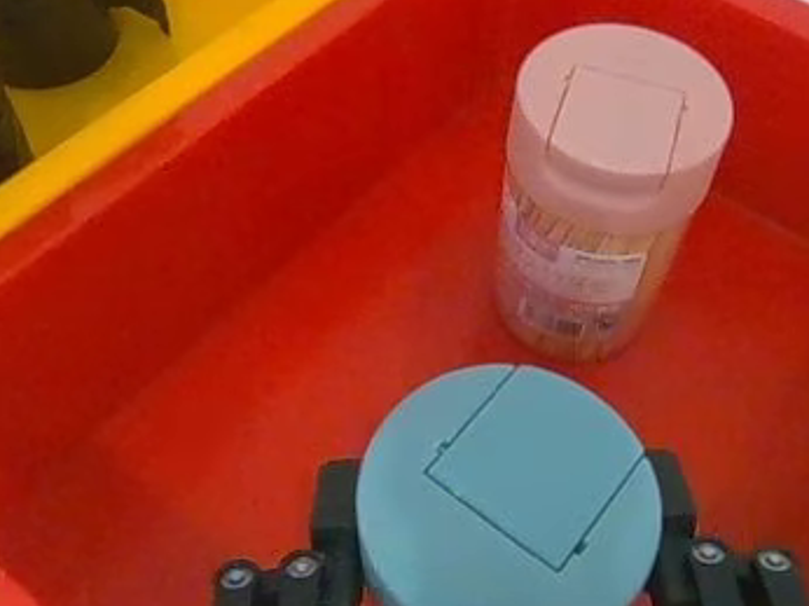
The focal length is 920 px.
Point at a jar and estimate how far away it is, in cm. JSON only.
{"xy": [623, 118], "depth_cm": 20.4}
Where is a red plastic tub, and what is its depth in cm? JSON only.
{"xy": [101, 415], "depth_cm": 23.5}
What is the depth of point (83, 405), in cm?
22.5
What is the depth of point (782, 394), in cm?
25.7
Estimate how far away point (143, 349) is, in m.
0.234
